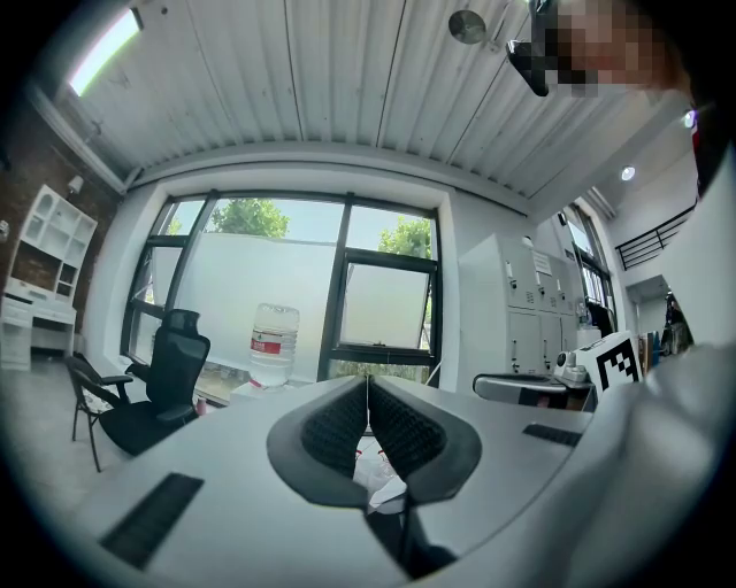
1. In the actual world, point [290, 267] is how far from point [255, 309] (m)? Answer in JSON.
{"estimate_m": 0.53}
2. What depth would a depth sensor at the camera report for point [239, 302] (m)? Answer in JSON.
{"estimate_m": 1.47}
3. Please tell me the depth of point [290, 267] as seen from the camera. Answer in m. Answer in JSON.
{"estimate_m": 1.60}
4. Distance of point [293, 226] from the lens (m)? Answer in JSON.
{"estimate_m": 1.71}
